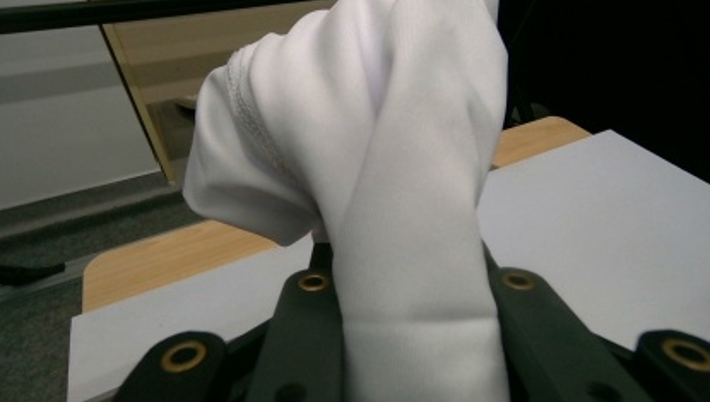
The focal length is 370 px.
**Question:** which is deeper the spot at pixel x=86, y=28 or the spot at pixel x=291, y=154
**Answer:** spot at pixel x=86, y=28

**Question:** The spot at pixel x=414, y=48 from the spot at pixel x=86, y=28, distance? Use centimeters. Leave out the unit.
**Answer:** 129.0

**Question:** How far away does the spot at pixel x=4, y=100 sit from the point where this was shot? Use centimeters. Leave out the unit.
**Answer:** 102.9

**Question:** nearer the camera? the spot at pixel x=414, y=48 or the spot at pixel x=106, y=91
**Answer:** spot at pixel x=414, y=48

